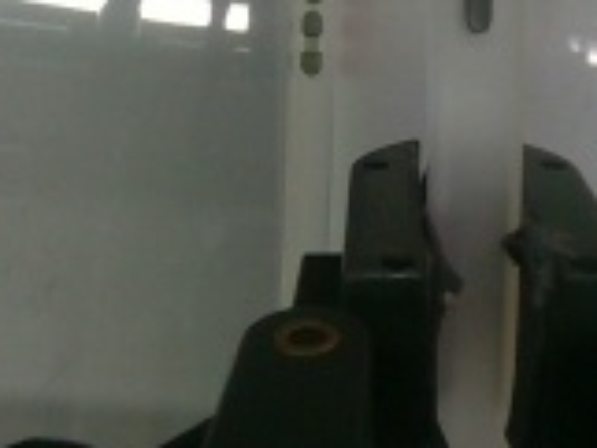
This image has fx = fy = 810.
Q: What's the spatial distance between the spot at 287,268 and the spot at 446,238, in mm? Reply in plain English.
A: The 3D distance between the spot at 287,268 and the spot at 446,238 comes to 87 millimetres.
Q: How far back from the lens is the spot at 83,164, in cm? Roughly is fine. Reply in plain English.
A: The camera sees the spot at 83,164 at a depth of 17 centimetres.
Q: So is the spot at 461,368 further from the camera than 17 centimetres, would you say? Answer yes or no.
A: no
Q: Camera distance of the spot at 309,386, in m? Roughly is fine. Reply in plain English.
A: Relative to the camera, the spot at 309,386 sits at a depth of 0.07 metres.
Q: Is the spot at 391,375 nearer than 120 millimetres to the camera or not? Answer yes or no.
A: yes
